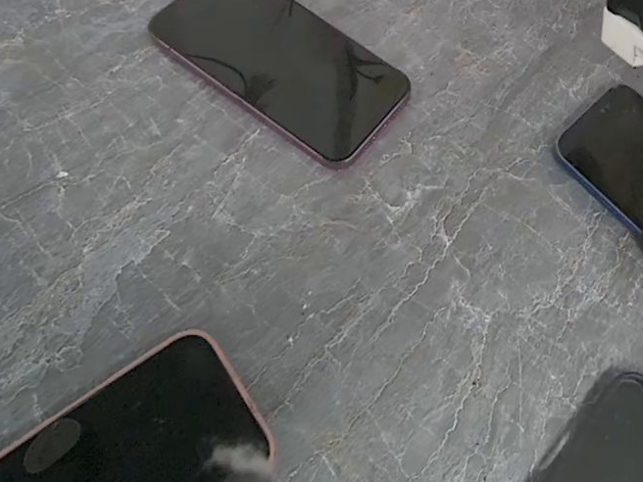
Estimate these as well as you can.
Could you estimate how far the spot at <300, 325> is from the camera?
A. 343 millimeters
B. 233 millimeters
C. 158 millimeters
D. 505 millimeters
A.
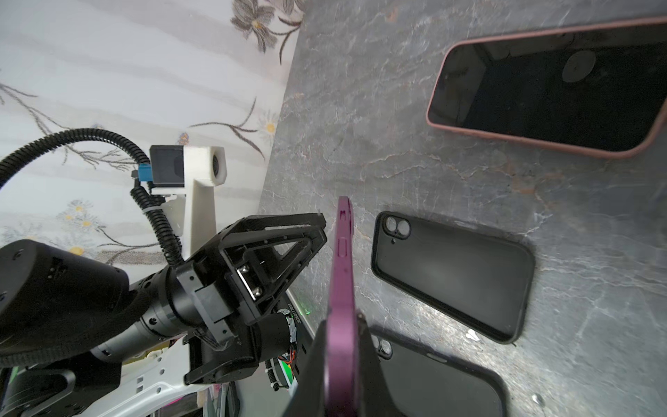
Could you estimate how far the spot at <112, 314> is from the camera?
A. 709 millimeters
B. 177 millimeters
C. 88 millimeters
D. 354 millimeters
B.
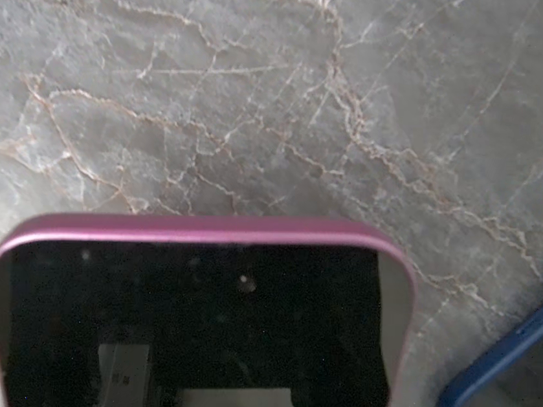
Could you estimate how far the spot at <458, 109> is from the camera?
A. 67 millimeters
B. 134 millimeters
B.
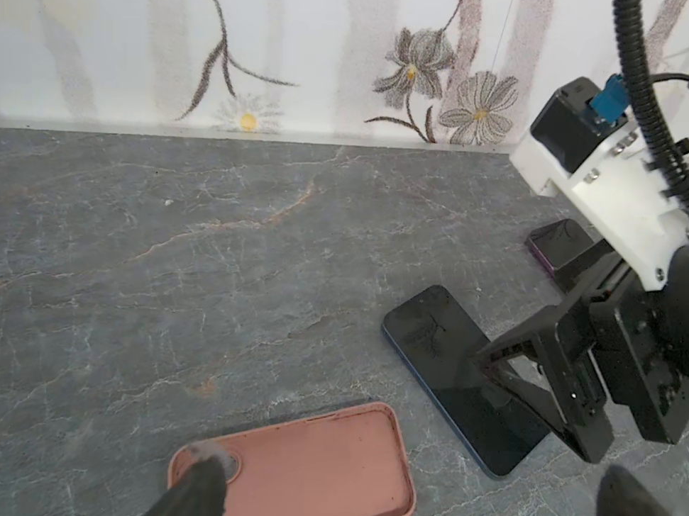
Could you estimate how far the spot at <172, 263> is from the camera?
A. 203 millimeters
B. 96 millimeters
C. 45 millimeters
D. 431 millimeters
D.
